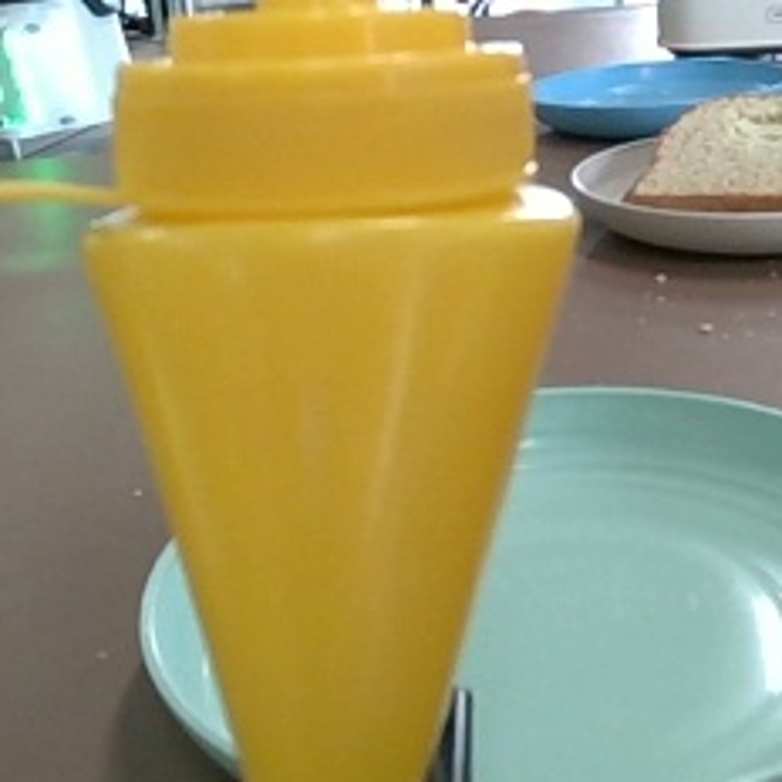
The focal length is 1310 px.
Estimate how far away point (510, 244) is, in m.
0.11
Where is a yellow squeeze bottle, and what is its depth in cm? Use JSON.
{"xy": [335, 261], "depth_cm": 10.4}
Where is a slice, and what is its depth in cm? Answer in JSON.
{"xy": [739, 153], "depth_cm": 69.5}
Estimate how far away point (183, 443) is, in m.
0.11
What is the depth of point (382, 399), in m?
0.11
